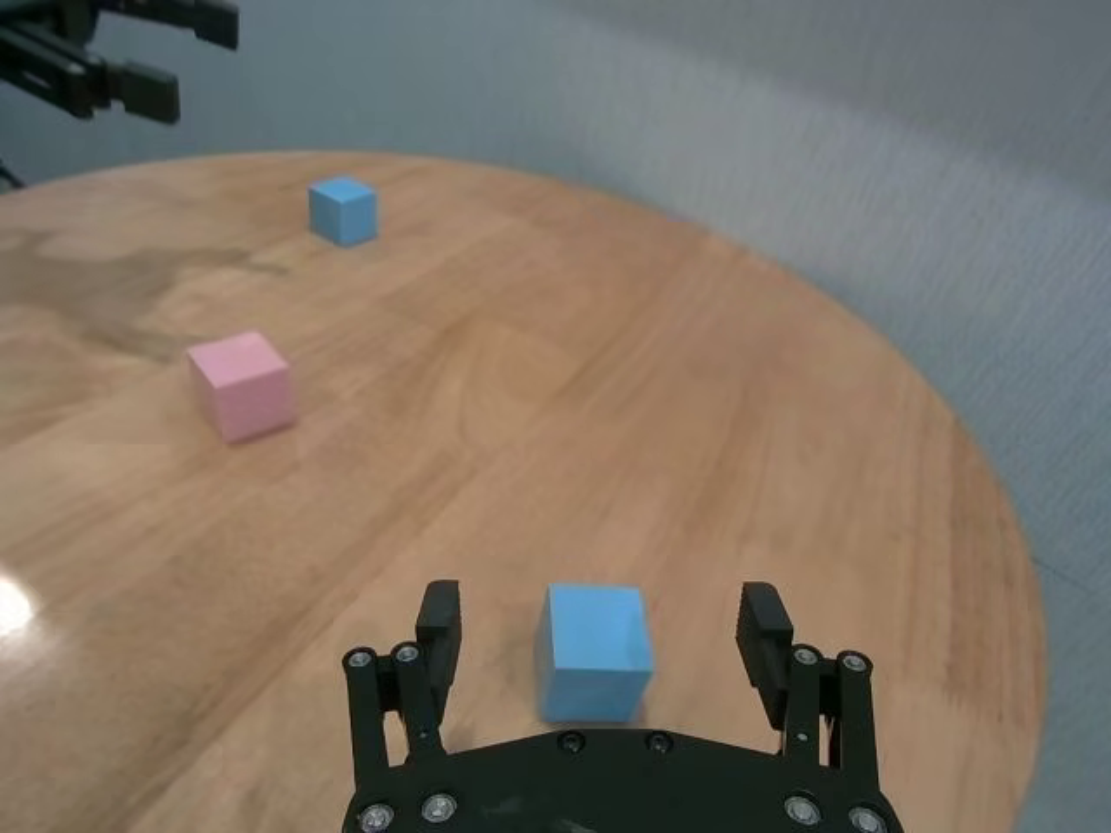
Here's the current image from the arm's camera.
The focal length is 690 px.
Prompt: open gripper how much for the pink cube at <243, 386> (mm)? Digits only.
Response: 36

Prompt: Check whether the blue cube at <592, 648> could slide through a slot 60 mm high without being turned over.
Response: yes

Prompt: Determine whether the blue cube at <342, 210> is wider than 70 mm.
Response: no

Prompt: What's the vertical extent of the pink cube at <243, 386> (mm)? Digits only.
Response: 31

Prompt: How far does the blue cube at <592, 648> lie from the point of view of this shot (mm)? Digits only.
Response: 202

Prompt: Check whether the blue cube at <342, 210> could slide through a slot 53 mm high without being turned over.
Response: yes

